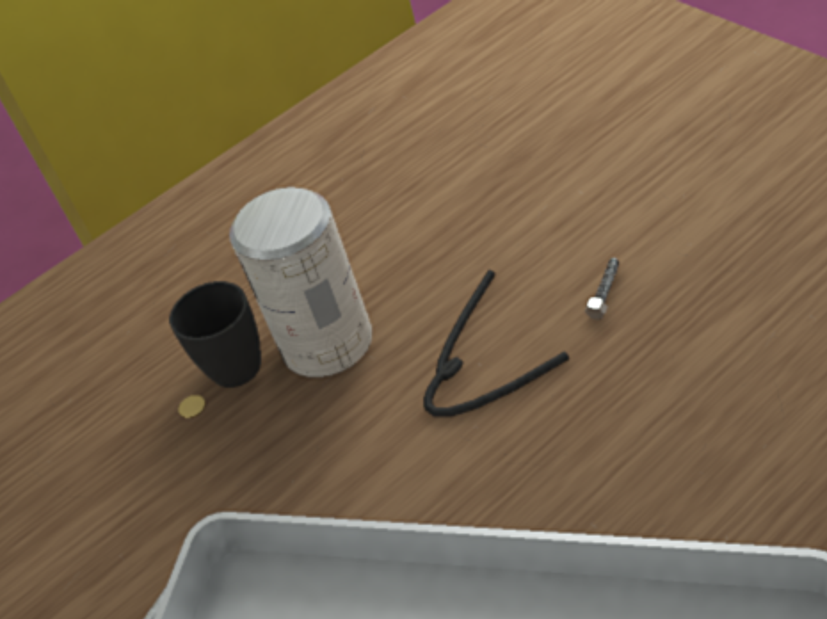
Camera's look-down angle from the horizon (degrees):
45 degrees
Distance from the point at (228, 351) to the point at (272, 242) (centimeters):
10 cm
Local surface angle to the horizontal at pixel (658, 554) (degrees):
88 degrees
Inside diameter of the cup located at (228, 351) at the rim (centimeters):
5 cm
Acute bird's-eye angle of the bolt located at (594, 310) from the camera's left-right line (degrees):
68 degrees
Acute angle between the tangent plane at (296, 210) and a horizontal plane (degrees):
0 degrees
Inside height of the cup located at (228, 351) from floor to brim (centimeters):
6 cm
